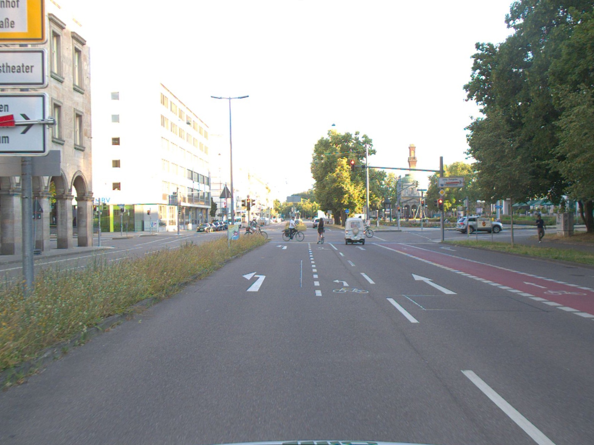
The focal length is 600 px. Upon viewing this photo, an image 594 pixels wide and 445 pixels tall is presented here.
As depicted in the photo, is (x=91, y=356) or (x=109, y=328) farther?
(x=109, y=328)

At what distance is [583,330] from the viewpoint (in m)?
8.73

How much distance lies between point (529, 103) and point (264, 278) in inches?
918

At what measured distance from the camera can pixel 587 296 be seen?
41.0 ft

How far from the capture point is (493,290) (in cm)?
1352

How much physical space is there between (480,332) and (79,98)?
38.9 meters

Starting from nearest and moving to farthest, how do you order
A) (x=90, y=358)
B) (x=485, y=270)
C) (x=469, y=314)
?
(x=90, y=358) < (x=469, y=314) < (x=485, y=270)

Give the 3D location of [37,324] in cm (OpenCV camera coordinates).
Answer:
(-279, 104, 645)

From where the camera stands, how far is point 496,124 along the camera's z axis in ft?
108

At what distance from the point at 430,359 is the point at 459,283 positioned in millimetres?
8486

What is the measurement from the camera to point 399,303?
1126 cm

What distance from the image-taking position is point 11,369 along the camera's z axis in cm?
565

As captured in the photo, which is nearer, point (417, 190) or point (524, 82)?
point (524, 82)

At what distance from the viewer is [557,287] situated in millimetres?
14308

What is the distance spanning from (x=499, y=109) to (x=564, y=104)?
10093 millimetres

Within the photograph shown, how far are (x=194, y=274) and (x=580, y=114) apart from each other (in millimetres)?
15594

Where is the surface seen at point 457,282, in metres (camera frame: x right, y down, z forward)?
(4.08, 1.46, 15.24)

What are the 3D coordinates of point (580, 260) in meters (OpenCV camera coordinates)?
(10.44, 1.35, 22.08)

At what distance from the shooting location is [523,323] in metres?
9.30

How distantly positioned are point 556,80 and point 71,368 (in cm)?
2597

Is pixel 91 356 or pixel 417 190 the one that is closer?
pixel 91 356

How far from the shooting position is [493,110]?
36.9 metres

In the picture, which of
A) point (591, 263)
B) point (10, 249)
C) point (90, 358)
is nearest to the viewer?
point (90, 358)
